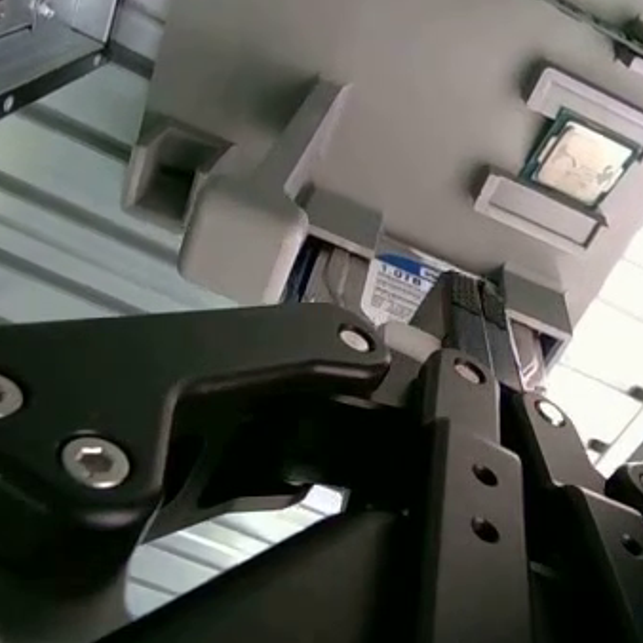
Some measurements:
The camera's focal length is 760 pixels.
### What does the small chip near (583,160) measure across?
approximately 3.4 cm

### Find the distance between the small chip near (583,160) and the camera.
approximately 31.1 cm

